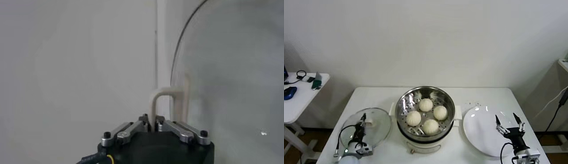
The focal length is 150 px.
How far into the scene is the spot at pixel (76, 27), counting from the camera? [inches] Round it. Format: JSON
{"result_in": 18}
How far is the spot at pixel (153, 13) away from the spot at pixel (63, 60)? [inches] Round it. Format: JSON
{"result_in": 14}
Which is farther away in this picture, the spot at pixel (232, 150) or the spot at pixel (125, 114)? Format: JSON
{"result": "spot at pixel (125, 114)"}
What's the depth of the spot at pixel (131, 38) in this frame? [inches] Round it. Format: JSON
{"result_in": 20}
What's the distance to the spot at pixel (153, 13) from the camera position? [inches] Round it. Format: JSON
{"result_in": 19}
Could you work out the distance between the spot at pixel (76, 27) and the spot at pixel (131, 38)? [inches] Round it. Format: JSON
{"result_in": 7}
